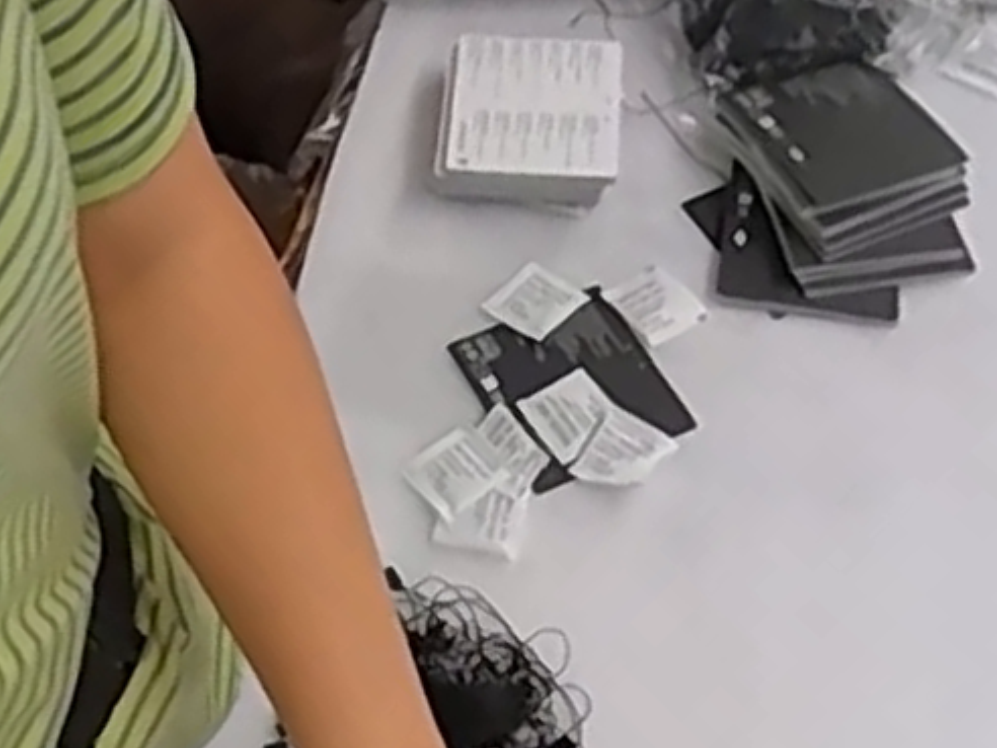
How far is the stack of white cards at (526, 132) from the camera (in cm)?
71.9
